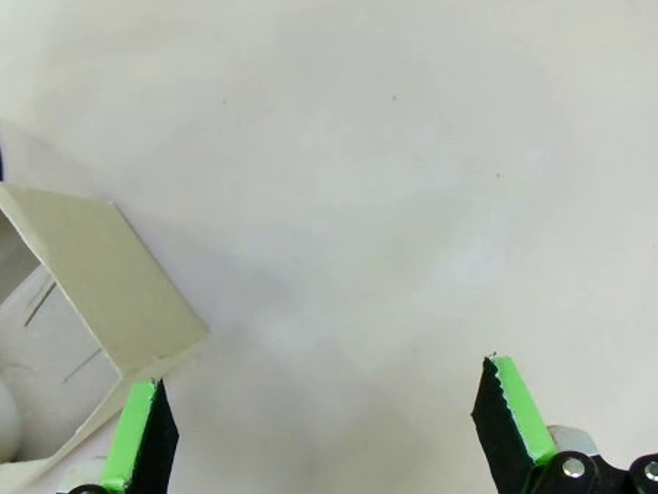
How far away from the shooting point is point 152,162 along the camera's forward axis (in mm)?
246

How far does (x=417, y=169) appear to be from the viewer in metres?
0.24

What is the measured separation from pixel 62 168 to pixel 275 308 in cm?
13.3

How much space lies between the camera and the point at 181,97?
0.810 feet

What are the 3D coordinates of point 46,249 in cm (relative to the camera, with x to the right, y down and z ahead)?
(-9.1, 0.1, 15.5)

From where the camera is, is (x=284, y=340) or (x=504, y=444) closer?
(x=504, y=444)

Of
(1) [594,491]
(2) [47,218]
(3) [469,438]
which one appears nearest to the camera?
(1) [594,491]

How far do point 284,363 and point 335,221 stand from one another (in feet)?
0.22

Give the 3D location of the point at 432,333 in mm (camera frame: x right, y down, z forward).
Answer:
(46, 38, 233)

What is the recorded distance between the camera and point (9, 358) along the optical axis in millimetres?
246

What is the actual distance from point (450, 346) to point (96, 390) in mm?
172

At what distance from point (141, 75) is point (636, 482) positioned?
0.857 feet

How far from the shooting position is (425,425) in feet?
0.76

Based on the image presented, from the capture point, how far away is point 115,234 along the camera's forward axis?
0.22 metres

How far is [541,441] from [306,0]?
0.22 meters

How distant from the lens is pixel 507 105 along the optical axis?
236 mm

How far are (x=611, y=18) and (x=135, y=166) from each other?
25.5 centimetres

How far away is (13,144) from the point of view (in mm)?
253

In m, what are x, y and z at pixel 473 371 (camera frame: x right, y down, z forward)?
(0.066, 0.055, 0.230)

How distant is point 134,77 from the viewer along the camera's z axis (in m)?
0.25

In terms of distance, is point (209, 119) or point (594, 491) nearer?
point (594, 491)

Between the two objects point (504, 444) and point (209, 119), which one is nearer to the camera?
point (504, 444)

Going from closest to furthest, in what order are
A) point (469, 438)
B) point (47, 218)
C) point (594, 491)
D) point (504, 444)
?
point (594, 491) < point (504, 444) < point (47, 218) < point (469, 438)
